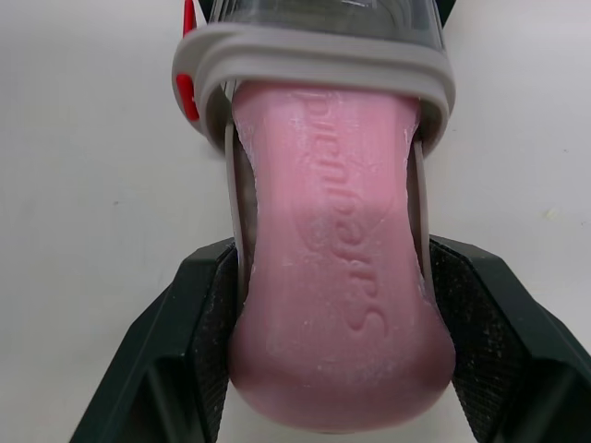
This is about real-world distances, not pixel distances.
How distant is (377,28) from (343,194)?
1.51 inches

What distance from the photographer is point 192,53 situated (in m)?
0.08

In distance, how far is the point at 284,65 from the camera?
0.252 feet

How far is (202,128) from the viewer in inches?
3.69

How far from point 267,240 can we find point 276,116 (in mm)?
27

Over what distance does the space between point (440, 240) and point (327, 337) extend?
0.04m

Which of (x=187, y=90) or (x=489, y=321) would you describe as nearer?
(x=489, y=321)

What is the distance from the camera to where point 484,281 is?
68 millimetres

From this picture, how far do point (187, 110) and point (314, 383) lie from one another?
74 millimetres

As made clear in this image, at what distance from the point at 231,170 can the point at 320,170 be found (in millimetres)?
29

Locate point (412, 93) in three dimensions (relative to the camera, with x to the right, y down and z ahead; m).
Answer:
(0.026, -0.029, 0.080)

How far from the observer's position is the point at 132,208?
0.12 metres

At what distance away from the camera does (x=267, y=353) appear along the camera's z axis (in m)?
0.07

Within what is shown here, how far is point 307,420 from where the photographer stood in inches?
2.64

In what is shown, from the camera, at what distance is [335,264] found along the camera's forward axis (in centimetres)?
7.2

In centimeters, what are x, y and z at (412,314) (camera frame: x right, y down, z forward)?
(2.3, 1.8, 7.1)

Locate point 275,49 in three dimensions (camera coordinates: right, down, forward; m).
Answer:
(-0.005, -0.037, 0.076)

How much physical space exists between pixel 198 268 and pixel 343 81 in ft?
0.17

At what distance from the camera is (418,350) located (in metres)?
0.07
